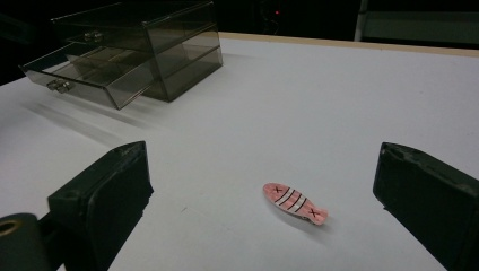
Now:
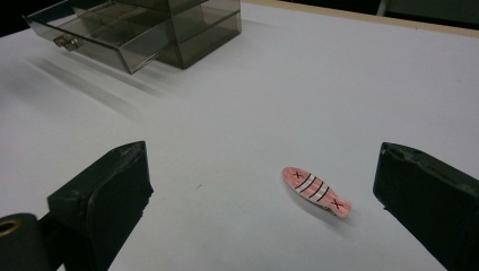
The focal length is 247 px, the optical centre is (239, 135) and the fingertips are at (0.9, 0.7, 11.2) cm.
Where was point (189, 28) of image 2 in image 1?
[172, 65]
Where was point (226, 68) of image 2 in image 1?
[209, 98]
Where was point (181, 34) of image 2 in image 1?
[165, 70]
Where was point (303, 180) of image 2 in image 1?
[283, 194]
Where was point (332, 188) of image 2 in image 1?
[309, 198]
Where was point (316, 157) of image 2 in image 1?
[296, 172]
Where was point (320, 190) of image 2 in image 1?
[298, 201]
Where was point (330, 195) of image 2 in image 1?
[307, 205]
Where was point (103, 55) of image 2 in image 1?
[92, 95]
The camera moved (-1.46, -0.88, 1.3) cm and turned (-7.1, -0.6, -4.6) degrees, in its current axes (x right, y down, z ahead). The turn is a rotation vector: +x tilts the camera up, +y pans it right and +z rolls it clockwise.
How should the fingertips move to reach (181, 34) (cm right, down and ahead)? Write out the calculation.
Same point in image 1: (165, 70)
Lens distortion: small
Corrected for the turn = (165, 70) rotated by (7.1, 0.6, 4.6) degrees = (172, 30)
Disparity in x = 172 - 181 = -9 px, too small to triangulate
Depth ≈ 29.2 cm
Right of the camera = (x - centre x) × depth / focal length = (181 - 239) × 29.2 / 247 = -6.9 cm
Down from the camera = (y - centre y) × depth / focal length = (34 - 135) × 29.2 / 247 = -11.9 cm
From the fingertips = (right, down, depth) - fingertips = (-6.9, -11.9, 29.2) - (0.9, 0.7, 11.2) = (-7.8, -12.6, 18.0) cm
Between the fingers? no
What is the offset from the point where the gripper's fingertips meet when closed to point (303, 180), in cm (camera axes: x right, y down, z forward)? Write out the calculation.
Same point in image 1: (283, 194)
Lens distortion: small
Corrected for the turn = (283, 194) rotated by (7.1, 0.6, 4.6) degrees = (281, 166)
Disparity in x = 281 - 303 = -22 px
Pixels from centre = 281 - 239 = 42 px
Depth = (focal length × move right - pixels from centre × move ahead) / disparity = (247 × (-1.46) - 42 × 1.3) / (-22) = (-360.62 - 54.6) / (-22) = -415.22 / (-22) = 18.9 cm
Right of the camera = (x - centre x) × depth / focal length = (303 - 239) × 18.9 / 247 = 4.9 cm
Down from the camera = (y - centre y) × depth / focal length = (180 - 135) × 18.9 / 247 = 3.4 cm
From the fingertips = (right, down, depth) - fingertips = (4.9, 3.4, 18.9) - (0.9, 0.7, 11.2) = (4.0, 2.7, 7.7) cm
Between the fingers? no
